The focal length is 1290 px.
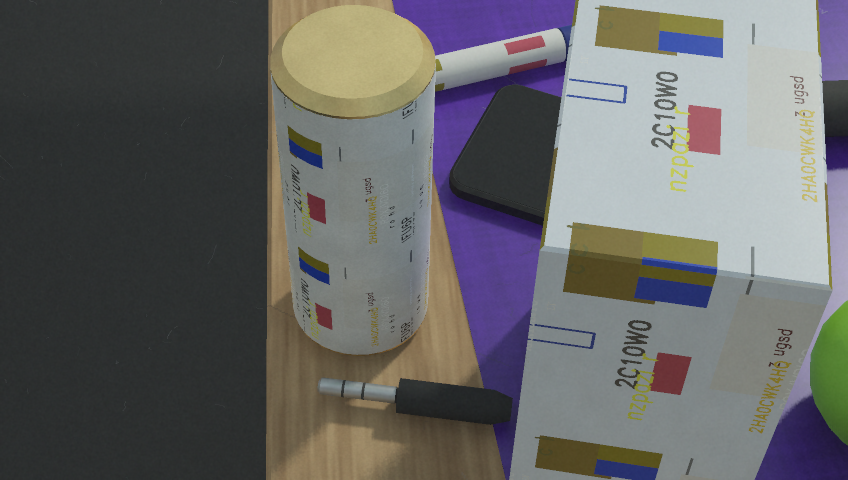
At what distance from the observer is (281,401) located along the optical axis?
48.5 centimetres

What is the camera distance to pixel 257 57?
79.80 inches

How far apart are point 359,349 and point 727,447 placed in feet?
0.697

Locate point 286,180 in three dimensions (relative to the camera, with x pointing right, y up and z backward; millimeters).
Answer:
(-47, 20, -439)

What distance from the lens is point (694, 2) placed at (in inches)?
12.21

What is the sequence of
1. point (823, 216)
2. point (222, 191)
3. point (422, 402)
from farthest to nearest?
point (222, 191) > point (422, 402) > point (823, 216)

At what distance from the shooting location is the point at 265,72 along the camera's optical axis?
200.5 centimetres

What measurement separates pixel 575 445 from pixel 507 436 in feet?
0.548

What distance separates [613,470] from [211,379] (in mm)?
1356

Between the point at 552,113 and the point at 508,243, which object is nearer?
the point at 508,243

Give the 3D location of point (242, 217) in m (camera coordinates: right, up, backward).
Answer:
(-0.253, 0.031, -1.809)

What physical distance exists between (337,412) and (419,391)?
0.033m

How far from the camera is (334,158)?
413 mm

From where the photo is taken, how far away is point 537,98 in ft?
1.910

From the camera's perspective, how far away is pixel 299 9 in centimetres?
63.3

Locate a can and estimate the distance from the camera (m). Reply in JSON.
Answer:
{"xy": [356, 174], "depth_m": 0.418}

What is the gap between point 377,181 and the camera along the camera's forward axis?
0.422 meters

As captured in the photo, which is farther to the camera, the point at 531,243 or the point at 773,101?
the point at 531,243
